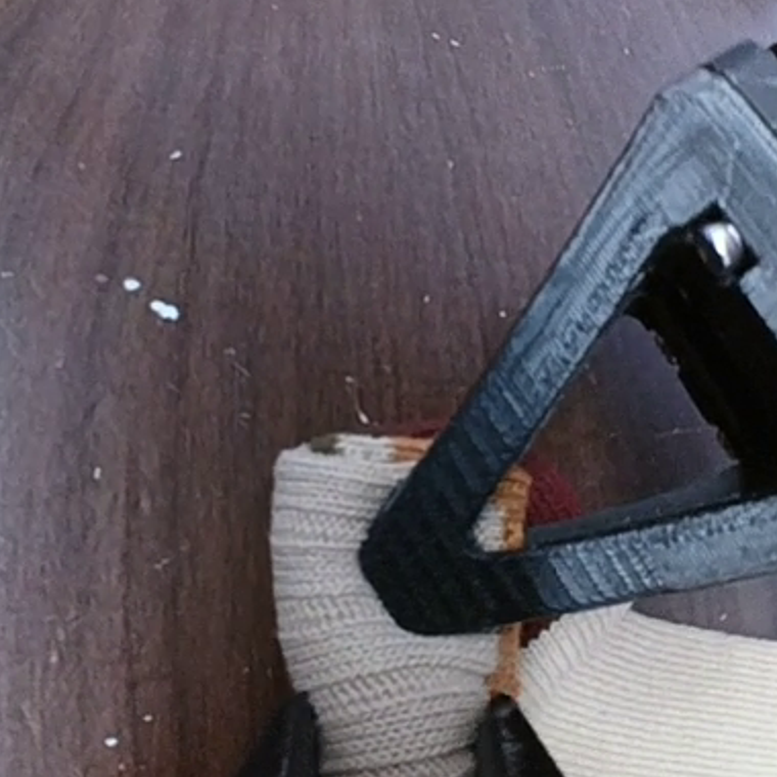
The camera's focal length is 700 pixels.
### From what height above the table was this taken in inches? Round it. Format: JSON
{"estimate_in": 4}

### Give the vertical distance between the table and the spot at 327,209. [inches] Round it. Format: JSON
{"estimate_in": 0}

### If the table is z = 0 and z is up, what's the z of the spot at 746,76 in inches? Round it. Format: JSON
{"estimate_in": 3}

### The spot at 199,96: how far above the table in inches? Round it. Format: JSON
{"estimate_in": 0}

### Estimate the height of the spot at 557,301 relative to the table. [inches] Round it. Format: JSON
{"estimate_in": 2}

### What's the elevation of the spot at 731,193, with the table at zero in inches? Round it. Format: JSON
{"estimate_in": 3}

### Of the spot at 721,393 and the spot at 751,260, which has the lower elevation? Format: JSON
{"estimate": "spot at 721,393"}

